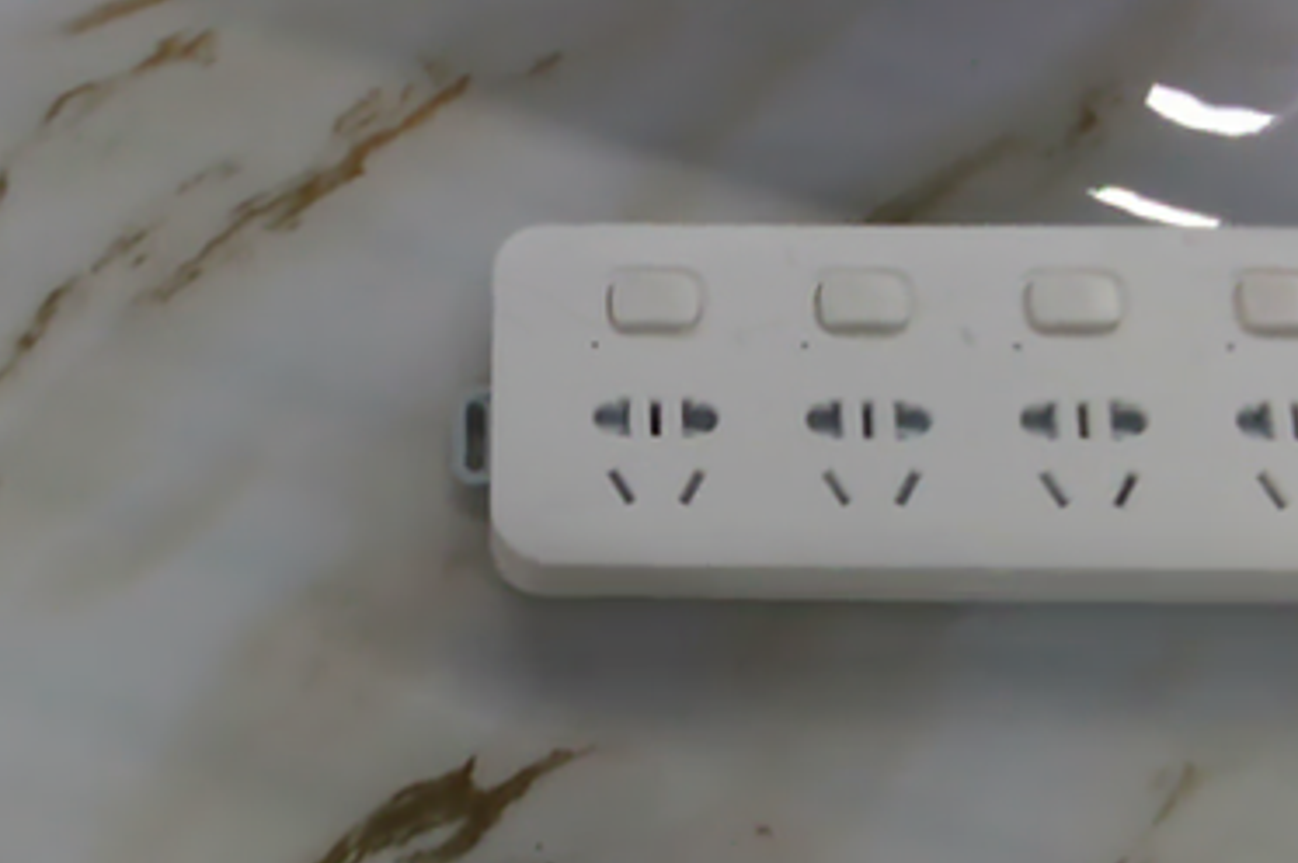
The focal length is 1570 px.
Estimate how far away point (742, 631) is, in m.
0.33
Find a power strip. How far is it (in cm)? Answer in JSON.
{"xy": [829, 412], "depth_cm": 30.9}
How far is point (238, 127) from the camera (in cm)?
35.7
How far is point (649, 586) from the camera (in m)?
0.31
